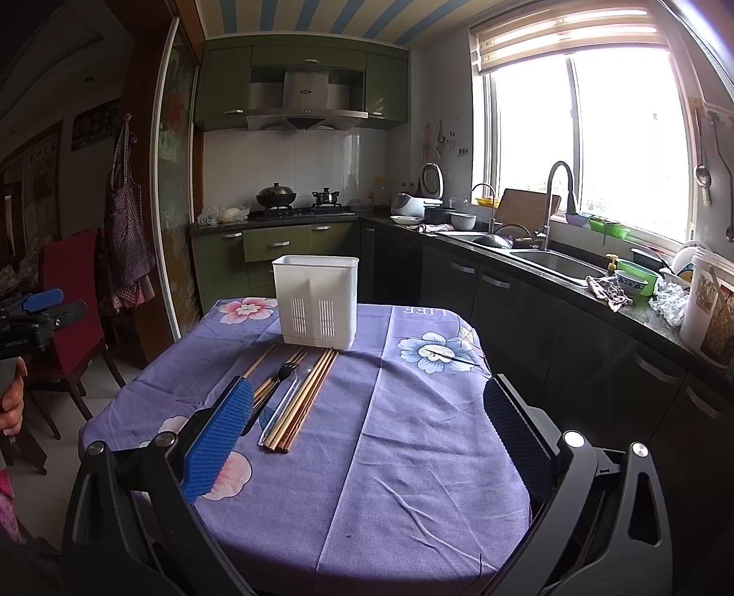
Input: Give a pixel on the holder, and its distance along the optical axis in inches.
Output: (317, 298), 18.8 inches
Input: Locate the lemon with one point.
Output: The camera can't see the lemon from here.
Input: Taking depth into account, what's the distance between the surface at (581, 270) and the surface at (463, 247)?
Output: 21.1 inches
